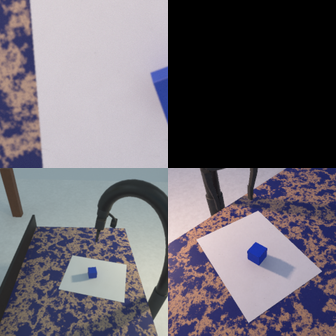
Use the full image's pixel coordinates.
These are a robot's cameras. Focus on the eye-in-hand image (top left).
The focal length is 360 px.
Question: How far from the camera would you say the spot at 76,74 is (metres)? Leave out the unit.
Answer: 0.404

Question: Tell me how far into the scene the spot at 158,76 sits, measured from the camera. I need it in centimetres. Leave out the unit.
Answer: 35.8

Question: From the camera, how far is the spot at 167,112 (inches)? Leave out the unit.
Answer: 13.5

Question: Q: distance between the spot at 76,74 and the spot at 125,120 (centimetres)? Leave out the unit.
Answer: 7.8

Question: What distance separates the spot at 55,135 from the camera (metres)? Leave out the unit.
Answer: 0.423

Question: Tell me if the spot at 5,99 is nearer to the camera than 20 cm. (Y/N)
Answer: N

